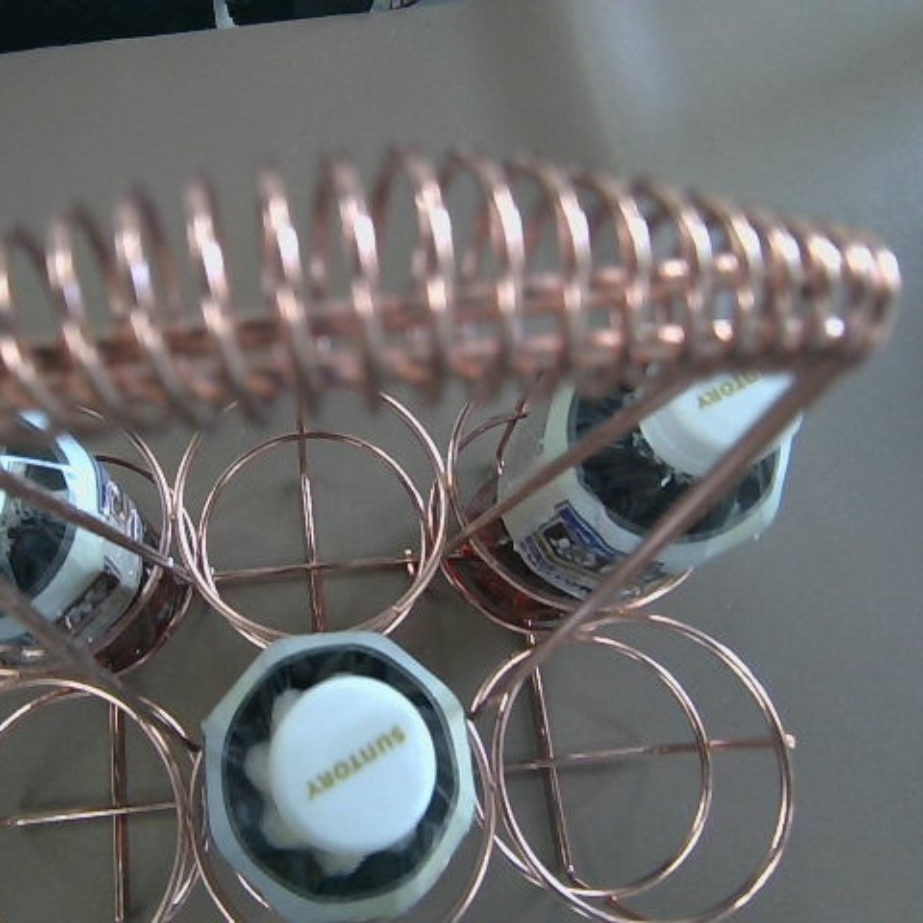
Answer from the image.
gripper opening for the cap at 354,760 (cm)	3.0
